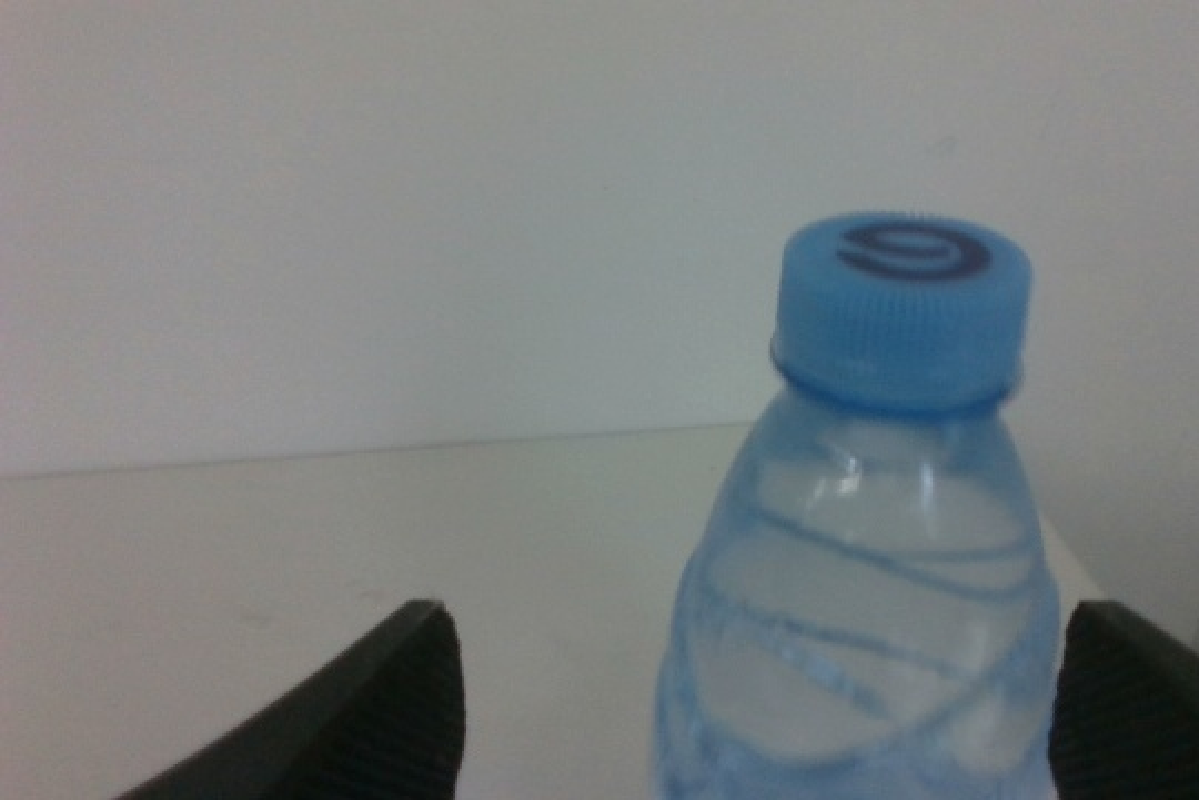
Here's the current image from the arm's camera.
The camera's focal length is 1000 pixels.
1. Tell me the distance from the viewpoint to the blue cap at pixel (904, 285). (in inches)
The camera is 15.2 inches from the blue cap at pixel (904, 285).
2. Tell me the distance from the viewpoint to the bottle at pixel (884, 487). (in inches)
The camera is 14.8 inches from the bottle at pixel (884, 487).
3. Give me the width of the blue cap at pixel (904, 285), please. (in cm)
Around 10.0 centimeters, I'd say.
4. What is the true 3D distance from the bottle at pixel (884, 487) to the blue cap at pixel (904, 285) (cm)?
Straight line: 7.8 centimeters.
